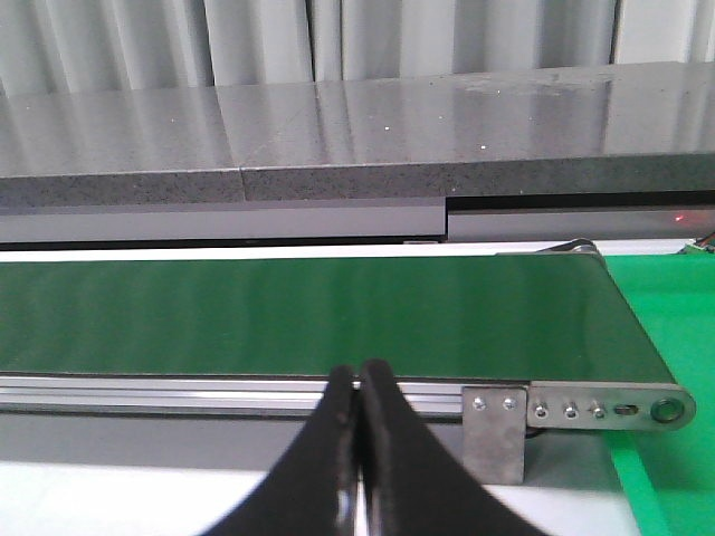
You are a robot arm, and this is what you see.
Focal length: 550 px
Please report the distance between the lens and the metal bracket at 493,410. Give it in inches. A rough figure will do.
Close to 11 in.
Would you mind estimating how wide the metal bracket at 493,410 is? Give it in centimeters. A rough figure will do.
It's about 3 cm across.
